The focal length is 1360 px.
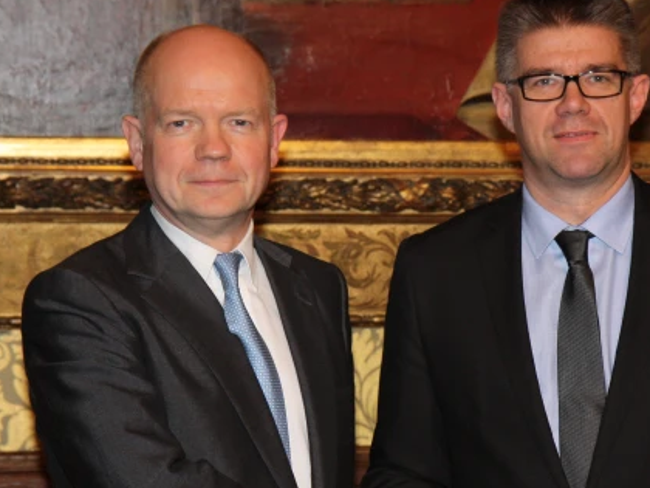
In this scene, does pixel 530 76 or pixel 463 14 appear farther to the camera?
pixel 463 14

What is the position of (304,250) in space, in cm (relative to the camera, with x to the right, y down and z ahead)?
(-6, 2, 383)

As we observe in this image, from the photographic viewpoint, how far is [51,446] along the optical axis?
250 centimetres

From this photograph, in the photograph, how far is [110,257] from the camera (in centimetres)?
255

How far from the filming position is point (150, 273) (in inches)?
99.2

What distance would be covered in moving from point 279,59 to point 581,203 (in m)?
1.37

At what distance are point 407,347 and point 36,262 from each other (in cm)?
138

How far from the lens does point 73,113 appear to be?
12.3 feet

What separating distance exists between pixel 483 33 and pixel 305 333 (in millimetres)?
1481

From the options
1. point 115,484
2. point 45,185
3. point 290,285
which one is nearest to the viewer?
point 115,484

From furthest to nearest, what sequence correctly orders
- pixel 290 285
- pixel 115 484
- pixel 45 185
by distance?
pixel 45 185
pixel 290 285
pixel 115 484

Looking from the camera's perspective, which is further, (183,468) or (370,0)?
(370,0)

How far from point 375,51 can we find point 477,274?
1.28 m

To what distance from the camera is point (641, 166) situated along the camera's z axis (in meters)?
3.87

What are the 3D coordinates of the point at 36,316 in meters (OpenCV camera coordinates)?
(-0.52, 0.13, 2.48)

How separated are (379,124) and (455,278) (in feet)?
3.90

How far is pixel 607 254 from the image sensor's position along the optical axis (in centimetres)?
266

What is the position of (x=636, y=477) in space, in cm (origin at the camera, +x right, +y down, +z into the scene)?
(57, 43, 245)

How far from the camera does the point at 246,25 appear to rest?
12.4 feet

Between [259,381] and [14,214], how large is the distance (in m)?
1.46

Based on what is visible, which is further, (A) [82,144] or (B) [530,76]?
(A) [82,144]

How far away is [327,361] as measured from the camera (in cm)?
265

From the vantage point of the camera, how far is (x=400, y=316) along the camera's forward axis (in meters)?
2.77
